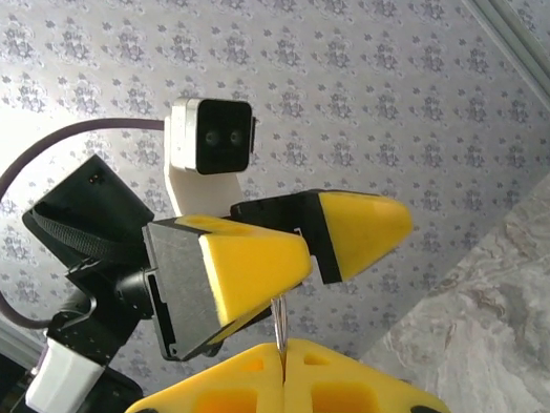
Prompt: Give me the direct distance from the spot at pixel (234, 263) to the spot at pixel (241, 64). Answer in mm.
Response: 610

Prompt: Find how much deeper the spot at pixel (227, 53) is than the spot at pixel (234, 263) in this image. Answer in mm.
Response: 542

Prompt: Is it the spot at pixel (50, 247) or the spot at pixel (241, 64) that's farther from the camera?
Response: spot at pixel (241, 64)

